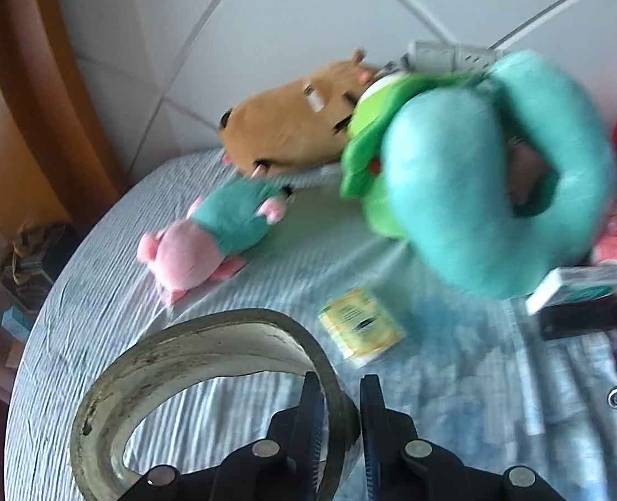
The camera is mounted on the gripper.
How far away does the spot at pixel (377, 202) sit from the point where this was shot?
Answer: 413 millimetres
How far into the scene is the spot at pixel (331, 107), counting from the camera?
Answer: 439 millimetres
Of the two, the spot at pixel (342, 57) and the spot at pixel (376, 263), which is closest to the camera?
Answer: The spot at pixel (376, 263)
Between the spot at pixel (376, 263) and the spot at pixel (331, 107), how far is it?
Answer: 224 millimetres
